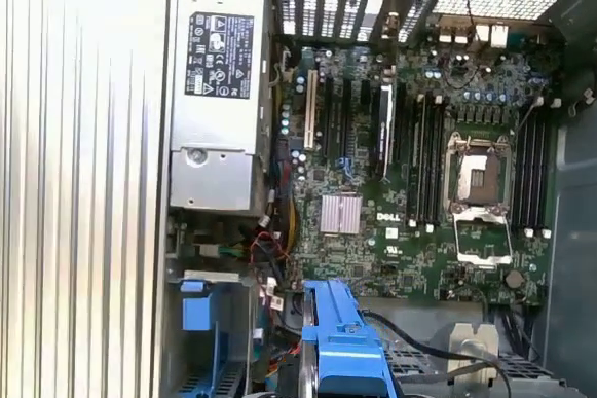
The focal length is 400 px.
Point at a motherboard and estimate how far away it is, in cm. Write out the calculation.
Location: (419, 153)
Opposite edges: (412, 298), (421, 46)
Span in pixels = √((421 - 412)² + (298 - 46)²) = 252 px
Physical span ≈ 28.8 cm
Depth = focal length × physical span / span in pixels = 400 × 28.8 / 252 = 45.7 cm
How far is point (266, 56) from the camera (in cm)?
34.9
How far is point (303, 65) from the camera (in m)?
0.453
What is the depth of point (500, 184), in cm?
46.2
